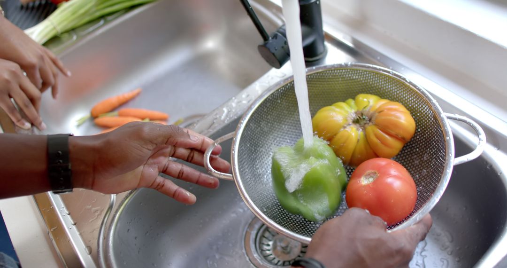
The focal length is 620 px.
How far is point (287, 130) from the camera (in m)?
0.805
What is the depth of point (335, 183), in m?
0.699
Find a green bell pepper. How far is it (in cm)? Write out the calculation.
Position in the image: (309, 179)
Opposite edges: (290, 146), (328, 216)
Span in pixels = sqrt((328 - 290)^2 + (216 - 146)^2) = 80 px
True span ≈ 8.9 cm
Depth = focal length * true span / span in pixels = 620 * 8.9 / 80 = 69.0 cm
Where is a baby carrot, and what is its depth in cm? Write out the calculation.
Position in the image: (139, 114)
Opposite edges: (99, 115), (168, 115)
Span in pixels = 168 - 99 = 69 px
True span ≈ 10.9 cm
Depth = focal length * true span / span in pixels = 620 * 10.9 / 69 = 97.9 cm
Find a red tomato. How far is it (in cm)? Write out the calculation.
Position in the image: (382, 190)
Opposite edges: (350, 176), (414, 204)
Span in pixels = sqrt((414 - 350)^2 + (204 - 176)^2) = 70 px
True span ≈ 7.4 cm
Depth = focal length * true span / span in pixels = 620 * 7.4 / 70 = 65.5 cm
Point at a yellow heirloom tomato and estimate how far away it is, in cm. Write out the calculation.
Position in the image: (364, 128)
Opposite edges: (314, 128), (414, 127)
Span in pixels = sqrt((414 - 314)^2 + (128 - 127)^2) = 100 px
True span ≈ 11.7 cm
Depth = focal length * true span / span in pixels = 620 * 11.7 / 100 = 72.5 cm
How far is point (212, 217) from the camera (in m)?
0.845
